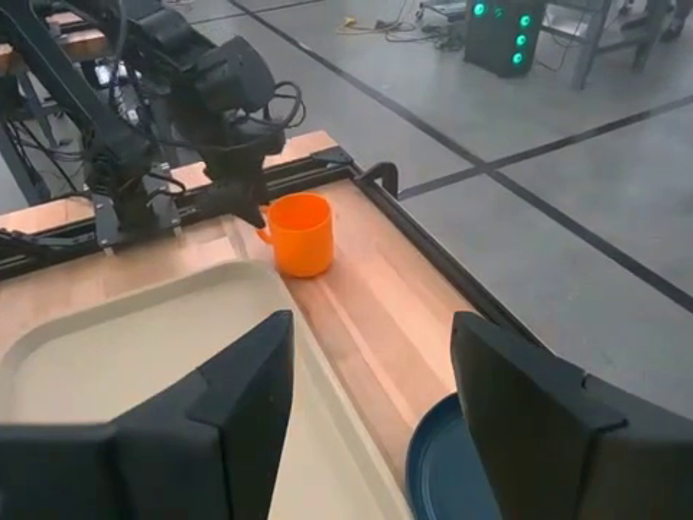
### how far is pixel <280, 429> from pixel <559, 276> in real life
Roughly 207.7 centimeters

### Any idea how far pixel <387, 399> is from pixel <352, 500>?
Roughly 11.4 centimeters

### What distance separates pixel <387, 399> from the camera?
Roughly 50.8 centimeters

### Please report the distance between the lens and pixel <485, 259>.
Roughly 204.6 centimeters

